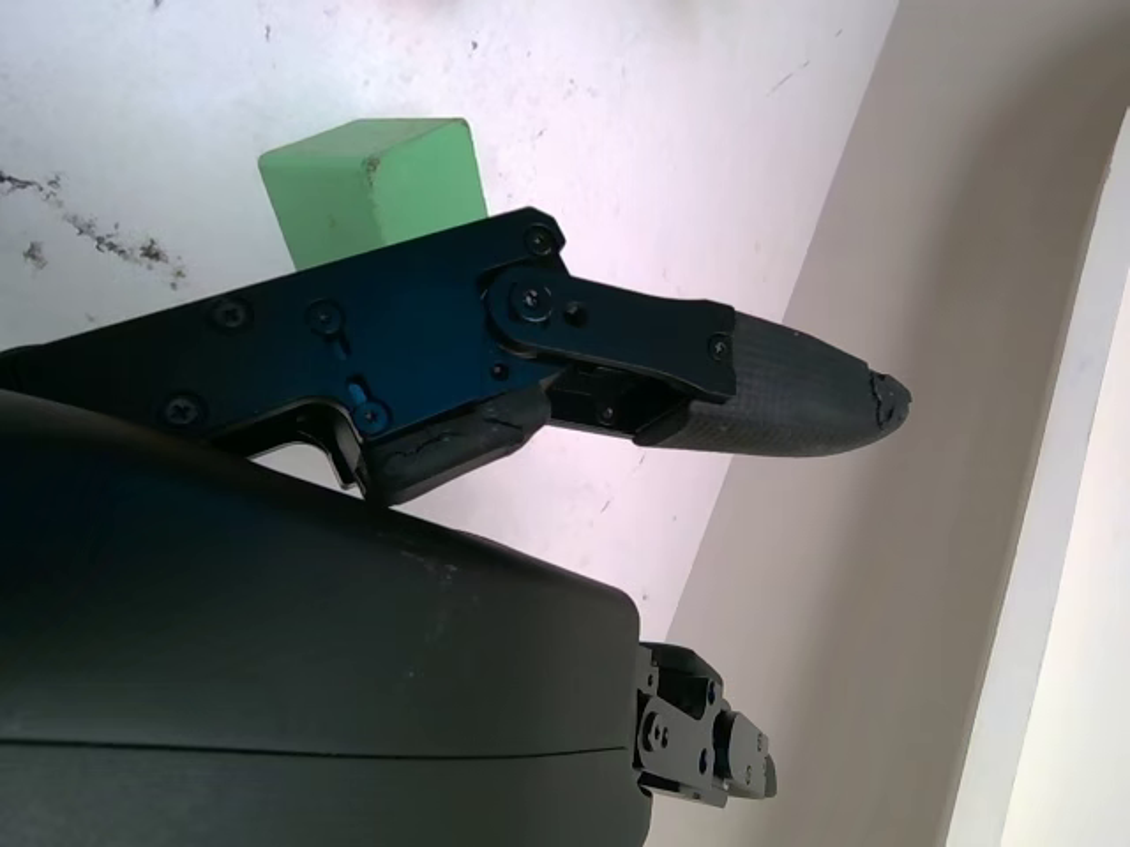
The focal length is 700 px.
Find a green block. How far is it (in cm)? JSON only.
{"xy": [362, 186], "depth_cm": 19.5}
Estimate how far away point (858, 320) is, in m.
0.866
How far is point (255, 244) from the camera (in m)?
0.223
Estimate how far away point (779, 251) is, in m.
0.694
